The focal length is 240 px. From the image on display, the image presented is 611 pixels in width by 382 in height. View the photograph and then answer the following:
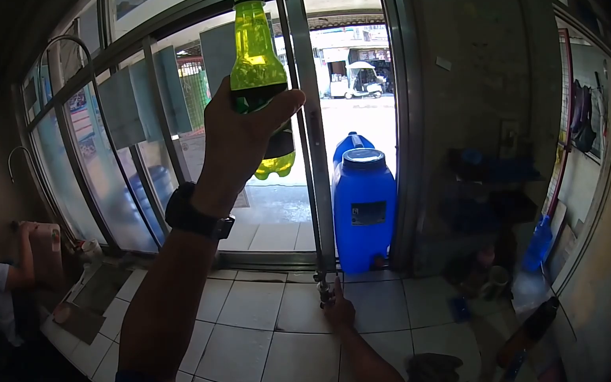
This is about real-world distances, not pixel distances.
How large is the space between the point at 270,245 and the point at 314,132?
0.561 meters

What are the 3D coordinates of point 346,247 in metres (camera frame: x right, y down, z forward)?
(0.131, 0.175, 0.742)

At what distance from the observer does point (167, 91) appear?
2.020 ft

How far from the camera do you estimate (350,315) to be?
23.83 inches

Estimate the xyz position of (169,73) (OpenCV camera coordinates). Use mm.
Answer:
(-417, -371, 605)

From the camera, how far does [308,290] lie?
0.777 m

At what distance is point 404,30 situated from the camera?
17.95 inches

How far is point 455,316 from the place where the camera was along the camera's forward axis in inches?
21.27

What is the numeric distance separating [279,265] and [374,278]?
0.355m

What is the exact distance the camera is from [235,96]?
0.684 feet

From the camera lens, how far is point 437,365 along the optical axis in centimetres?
43.2

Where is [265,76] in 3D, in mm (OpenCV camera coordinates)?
(-36, -107, 208)

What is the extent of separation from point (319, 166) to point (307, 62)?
0.980 ft

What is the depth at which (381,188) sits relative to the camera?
0.649 m

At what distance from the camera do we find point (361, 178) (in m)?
0.640

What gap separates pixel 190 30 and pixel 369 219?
77.9cm
